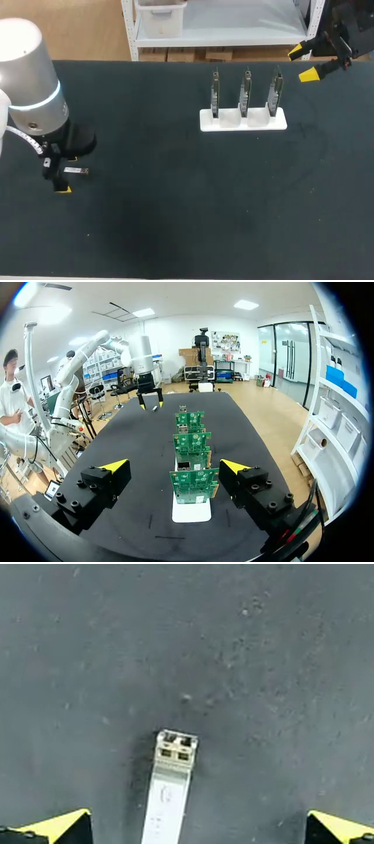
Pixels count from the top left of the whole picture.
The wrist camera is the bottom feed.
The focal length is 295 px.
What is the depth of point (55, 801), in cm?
10.8
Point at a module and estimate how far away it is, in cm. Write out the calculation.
Location: (165, 798)
Endpoints: (148, 797), (185, 804)
Size in the image = √((185 − 148)² + (804 − 797)²) = 38 px
Actual size ≈ 1.3 cm
Distance = focal length × actual size / size in the image = 295 × 1.3 / 38 = 10.1 cm
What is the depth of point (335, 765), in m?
0.10
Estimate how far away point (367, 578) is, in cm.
10.2
